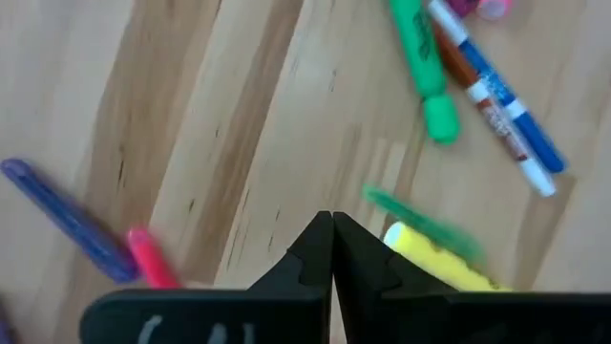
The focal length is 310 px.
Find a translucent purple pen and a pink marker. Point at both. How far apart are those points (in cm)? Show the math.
Translucent purple pen: pixel (111, 257), depth ~ 16.2 cm
Pink marker: pixel (156, 268), depth ~ 16.6 cm
Difference in the image plane ~ 2.3 cm
Depth difference = 16.6 - 16.2 = 0.4 cm
Total distance = sqrt(difference in the image plane**2 + depth difference**2) = sqrt(2.3**2 + 0.4**2) = 2.3 cm
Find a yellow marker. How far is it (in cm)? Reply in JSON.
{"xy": [408, 243], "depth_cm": 17.5}
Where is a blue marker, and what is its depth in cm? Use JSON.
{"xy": [444, 15], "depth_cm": 18.8}
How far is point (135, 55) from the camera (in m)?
0.169
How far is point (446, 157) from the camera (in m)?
0.195
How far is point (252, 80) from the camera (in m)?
0.178
